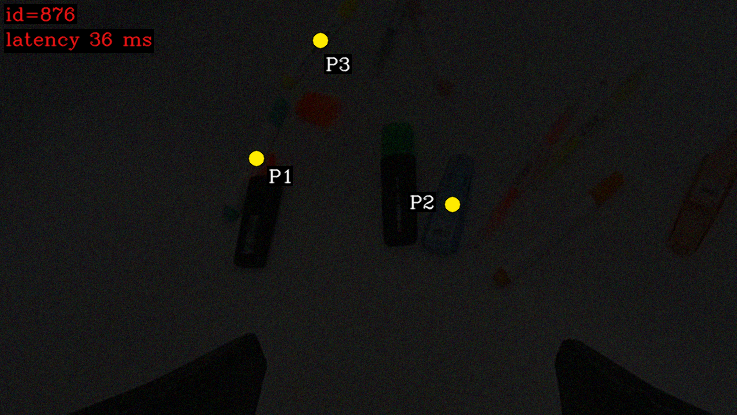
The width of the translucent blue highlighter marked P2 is 0.026 meters.
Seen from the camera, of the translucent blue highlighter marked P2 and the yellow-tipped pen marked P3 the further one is the yellow-tipped pen.
